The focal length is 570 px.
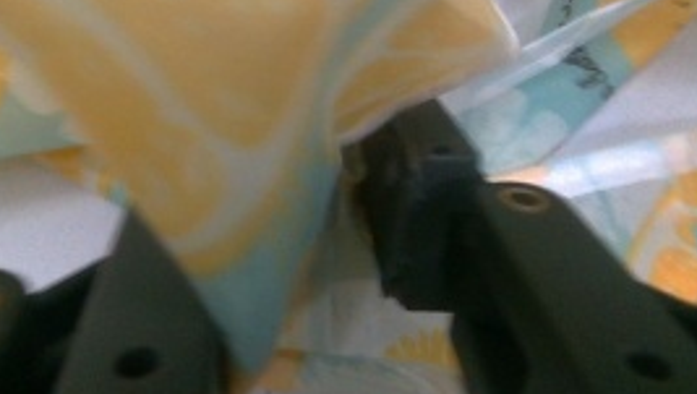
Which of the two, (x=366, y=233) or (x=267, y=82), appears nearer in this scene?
(x=267, y=82)

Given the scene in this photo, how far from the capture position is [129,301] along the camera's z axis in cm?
6.3

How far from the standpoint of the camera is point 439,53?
3.35 inches

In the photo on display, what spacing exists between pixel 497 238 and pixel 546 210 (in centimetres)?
1.2

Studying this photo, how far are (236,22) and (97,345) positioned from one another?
0.039 metres

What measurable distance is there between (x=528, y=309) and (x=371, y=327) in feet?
0.123

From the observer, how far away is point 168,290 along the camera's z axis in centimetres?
6.5

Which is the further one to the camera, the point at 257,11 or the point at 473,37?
the point at 473,37

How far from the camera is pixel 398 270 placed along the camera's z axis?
0.295ft

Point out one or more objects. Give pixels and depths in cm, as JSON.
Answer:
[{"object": "bag", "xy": [251, 118], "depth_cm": 6.7}]

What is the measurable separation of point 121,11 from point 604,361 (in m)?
0.061

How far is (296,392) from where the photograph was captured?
98mm

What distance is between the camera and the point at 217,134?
66mm

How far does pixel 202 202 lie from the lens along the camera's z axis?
0.068 m

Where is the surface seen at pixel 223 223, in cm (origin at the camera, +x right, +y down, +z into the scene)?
(-1.6, 0.3, 6.9)

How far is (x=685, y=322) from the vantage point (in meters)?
0.073

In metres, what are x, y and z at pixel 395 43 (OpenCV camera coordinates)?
(0.006, -0.021, 0.079)
